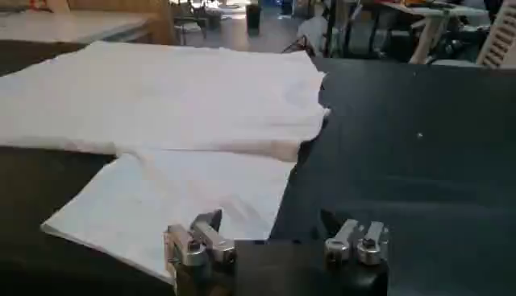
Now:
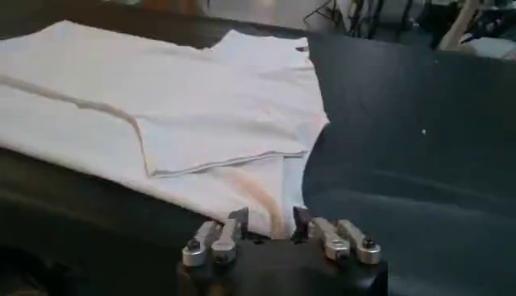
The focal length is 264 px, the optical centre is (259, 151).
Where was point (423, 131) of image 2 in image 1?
[419, 134]
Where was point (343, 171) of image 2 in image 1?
[346, 181]
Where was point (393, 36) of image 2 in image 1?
hidden
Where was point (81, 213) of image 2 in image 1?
[44, 257]
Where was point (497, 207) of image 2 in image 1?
[515, 203]
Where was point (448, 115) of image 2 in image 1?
[439, 118]
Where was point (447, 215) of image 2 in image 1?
[466, 216]
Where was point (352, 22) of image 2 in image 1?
[324, 55]
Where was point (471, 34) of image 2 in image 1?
[434, 56]
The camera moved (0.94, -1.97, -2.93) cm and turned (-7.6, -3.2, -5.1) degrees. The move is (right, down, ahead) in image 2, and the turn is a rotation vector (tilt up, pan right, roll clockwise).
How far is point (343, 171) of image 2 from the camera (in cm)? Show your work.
Same point in image 1: (346, 181)
Lens distortion: small
With the camera's turn undone = (346, 181) rotated by (7.6, 3.2, 5.1) degrees = (360, 154)
Shift in x = 360 − 343 = 17 px
Pixels from centre = 360 − 259 = 101 px
Depth = (focal length × move right − pixels from centre × move ahead) ÷ shift = (264 × 0.94 − 101 × (-2.93)) ÷ 17 = (248.16 − (-295.93)) ÷ 17 = 544.09 ÷ 17 = 32.0 cm
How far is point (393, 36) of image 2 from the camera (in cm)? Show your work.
Same point in image 1: hidden, so can't triangulate
Depth ≈ 306.8 cm
